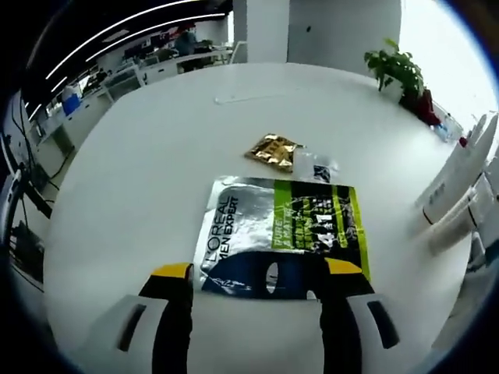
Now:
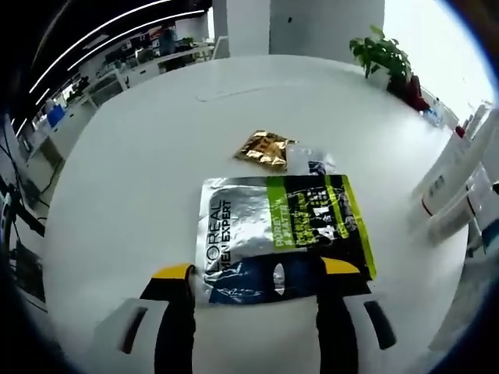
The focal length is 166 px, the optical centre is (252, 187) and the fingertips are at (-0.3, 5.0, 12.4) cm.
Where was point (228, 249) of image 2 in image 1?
[228, 242]
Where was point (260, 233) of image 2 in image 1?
[261, 231]
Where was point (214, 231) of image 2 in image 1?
[218, 223]
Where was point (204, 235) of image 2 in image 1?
[208, 226]
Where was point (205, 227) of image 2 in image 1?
[210, 219]
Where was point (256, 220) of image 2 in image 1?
[259, 219]
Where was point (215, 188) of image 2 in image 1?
[226, 185]
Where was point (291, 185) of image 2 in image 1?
[297, 189]
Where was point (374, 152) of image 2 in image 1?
[381, 164]
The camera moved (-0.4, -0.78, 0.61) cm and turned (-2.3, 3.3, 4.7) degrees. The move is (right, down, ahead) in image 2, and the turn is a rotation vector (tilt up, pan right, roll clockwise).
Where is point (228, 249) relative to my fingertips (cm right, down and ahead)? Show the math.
Same point in image 1: (228, 242)
Lens distortion: too large to triangulate
Depth ≈ 12.8 cm
Right of the camera ≈ -2.0 cm
Down from the camera ≈ 5.1 cm
Offset = (right, down, depth) - fingertips = (-2.0, 5.1, 12.8) - (-0.3, 5.0, 12.4) = (-1.7, 0.1, 0.4) cm
Between the fingers? yes
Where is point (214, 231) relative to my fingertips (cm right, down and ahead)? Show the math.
Same point in image 1: (218, 223)
Lens distortion: too large to triangulate
Depth ≈ 13.9 cm
Right of the camera ≈ -3.4 cm
Down from the camera ≈ 3.8 cm
Offset = (right, down, depth) - fingertips = (-3.4, 3.8, 13.9) - (-0.3, 5.0, 12.4) = (-3.1, -1.2, 1.5) cm
Between the fingers? maybe
